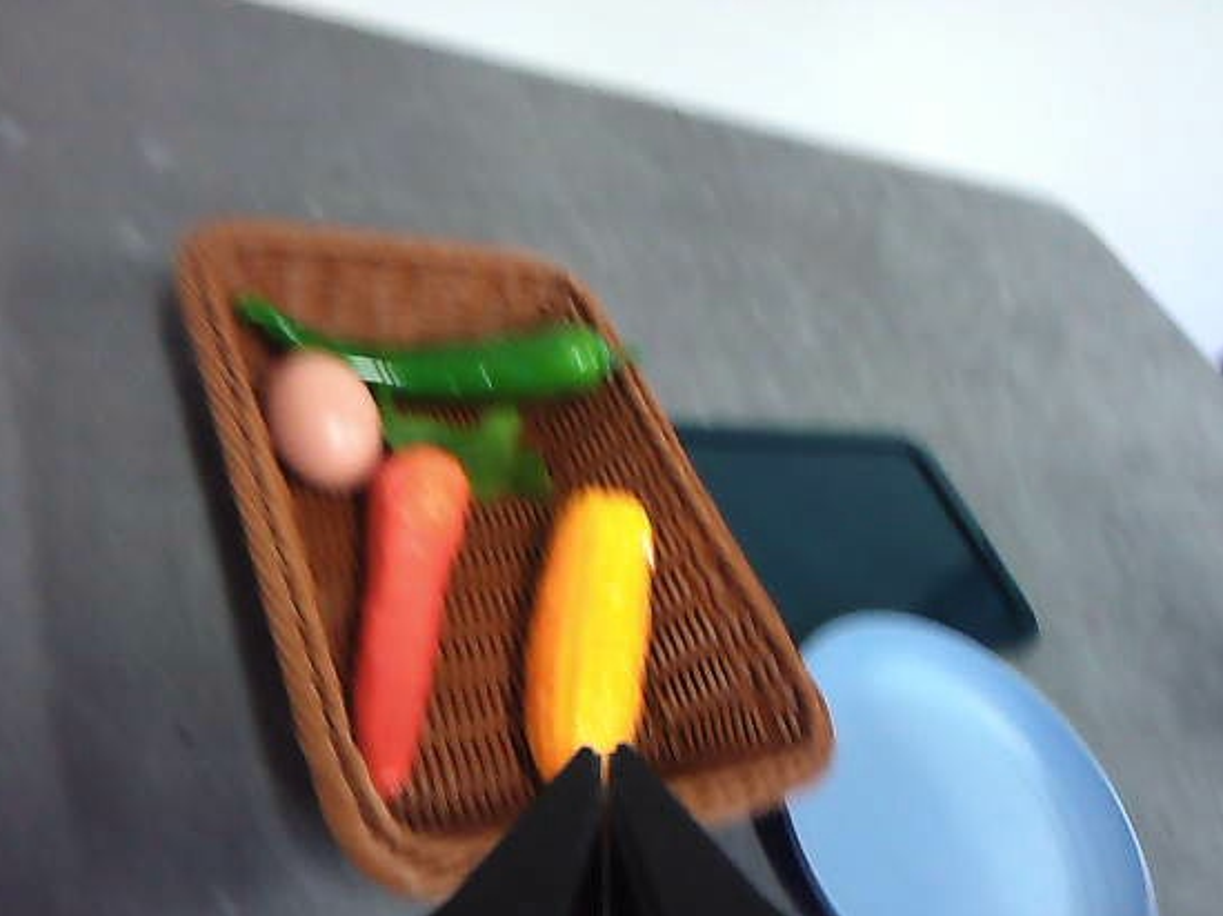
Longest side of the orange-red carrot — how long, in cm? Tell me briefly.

around 13.8 cm

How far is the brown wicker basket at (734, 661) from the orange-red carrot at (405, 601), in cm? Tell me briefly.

approx 13.6 cm

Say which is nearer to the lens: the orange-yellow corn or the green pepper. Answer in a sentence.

It's the orange-yellow corn.

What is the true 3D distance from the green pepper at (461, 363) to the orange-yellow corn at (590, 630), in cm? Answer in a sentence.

I'd say 14.9 cm.

